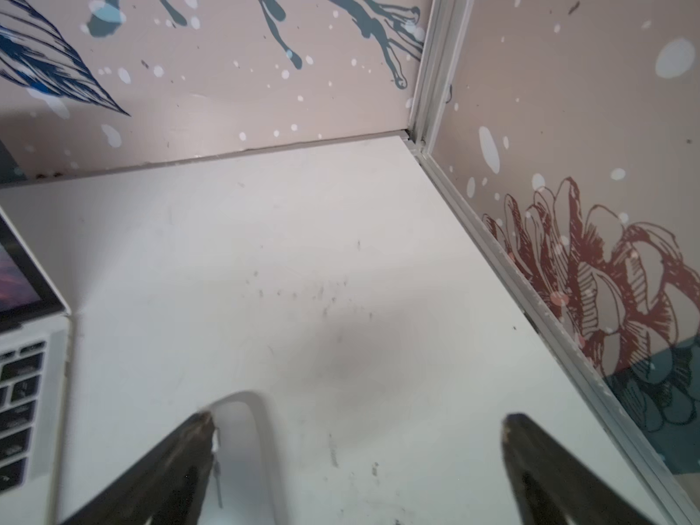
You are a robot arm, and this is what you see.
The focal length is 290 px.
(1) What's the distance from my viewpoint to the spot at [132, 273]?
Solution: About 30.7 centimeters from the camera.
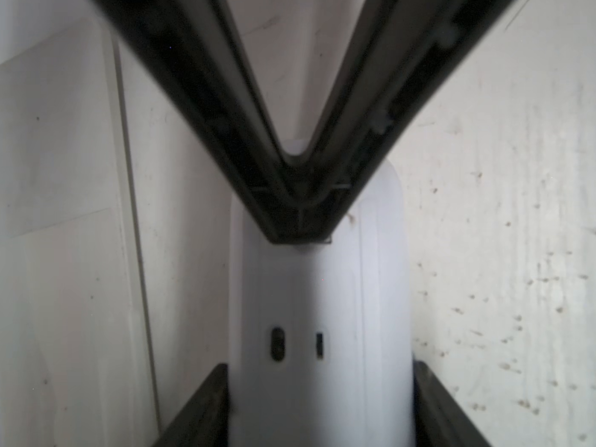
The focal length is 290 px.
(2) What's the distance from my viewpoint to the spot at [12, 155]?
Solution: About 14.3 centimeters from the camera.
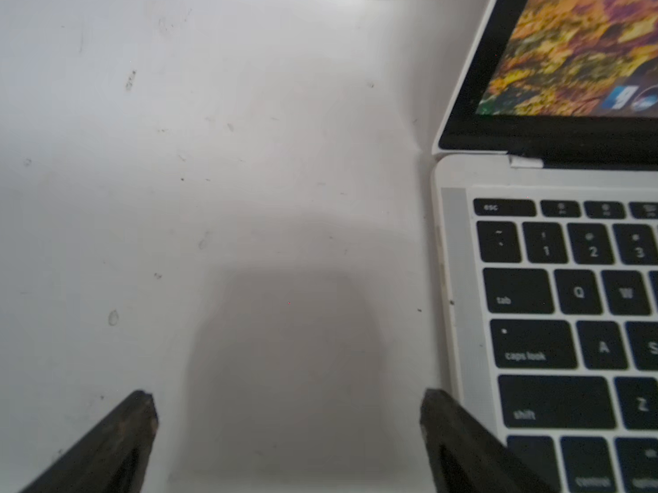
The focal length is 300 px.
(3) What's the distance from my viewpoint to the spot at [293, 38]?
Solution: About 16.1 centimeters from the camera.
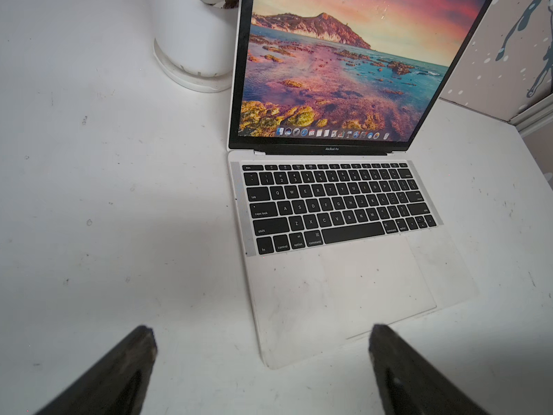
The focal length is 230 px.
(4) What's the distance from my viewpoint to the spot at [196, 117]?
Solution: About 28.4 centimeters from the camera.
